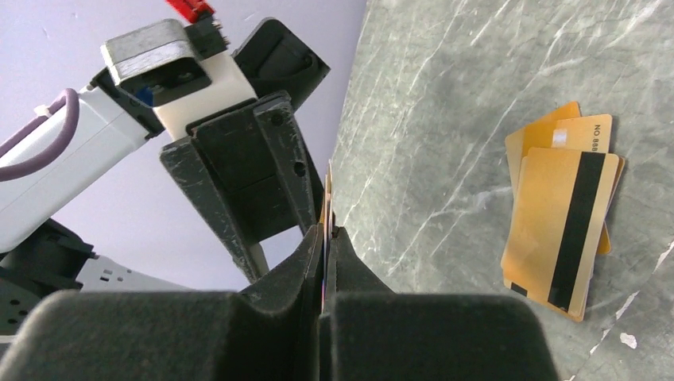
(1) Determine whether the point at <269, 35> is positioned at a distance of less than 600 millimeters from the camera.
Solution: yes
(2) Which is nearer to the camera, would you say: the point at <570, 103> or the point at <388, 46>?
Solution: the point at <570, 103>
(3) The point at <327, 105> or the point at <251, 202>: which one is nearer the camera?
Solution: the point at <251, 202>
